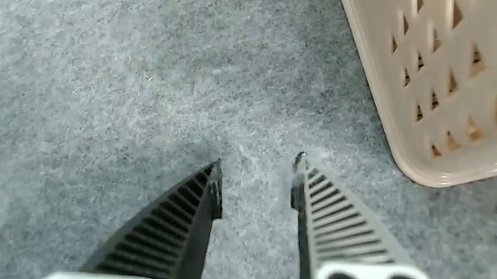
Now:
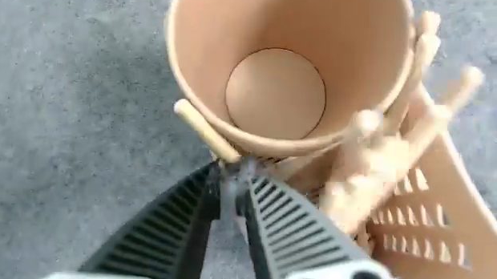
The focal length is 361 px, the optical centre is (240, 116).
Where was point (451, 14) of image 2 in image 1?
out of view
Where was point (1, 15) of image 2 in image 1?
out of view
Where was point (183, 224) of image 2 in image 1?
on the gripper
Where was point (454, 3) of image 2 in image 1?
out of view
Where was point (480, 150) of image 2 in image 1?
out of view
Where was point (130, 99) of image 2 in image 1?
out of view
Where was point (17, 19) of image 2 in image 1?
out of view
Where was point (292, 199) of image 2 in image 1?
on the gripper
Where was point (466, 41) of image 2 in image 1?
out of view
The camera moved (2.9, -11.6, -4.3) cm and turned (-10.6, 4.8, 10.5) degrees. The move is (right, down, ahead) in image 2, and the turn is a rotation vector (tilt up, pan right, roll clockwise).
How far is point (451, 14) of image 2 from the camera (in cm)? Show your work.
Match in image 1: out of view, so can't triangulate
Estimated depth ~ 23.1 cm
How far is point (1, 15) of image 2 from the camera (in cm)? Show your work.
Match in image 1: out of view, so can't triangulate
Estimated depth ~ 24.4 cm
